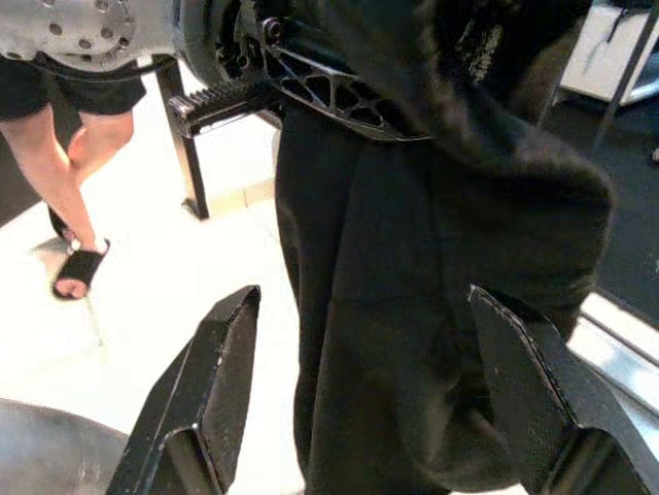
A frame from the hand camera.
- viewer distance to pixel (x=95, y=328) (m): 0.959
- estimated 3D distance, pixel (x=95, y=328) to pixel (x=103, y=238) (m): 0.241
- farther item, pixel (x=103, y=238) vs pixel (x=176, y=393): pixel (x=103, y=238)
